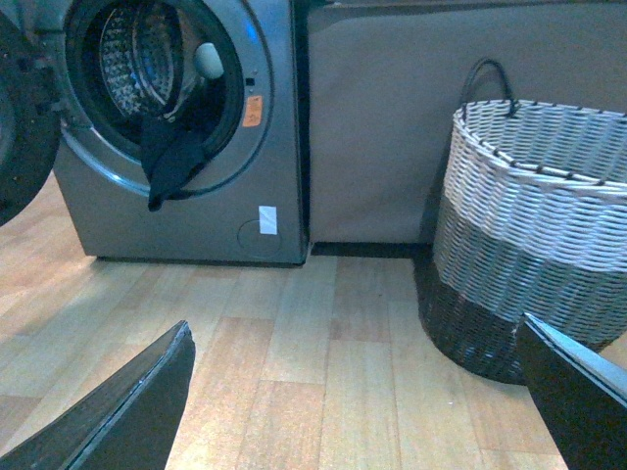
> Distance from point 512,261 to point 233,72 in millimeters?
640 millimetres.
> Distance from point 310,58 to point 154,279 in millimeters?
657 millimetres.
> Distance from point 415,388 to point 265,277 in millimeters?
457 millimetres.
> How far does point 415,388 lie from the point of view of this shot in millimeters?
724 millimetres.
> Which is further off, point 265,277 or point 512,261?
Point 265,277.
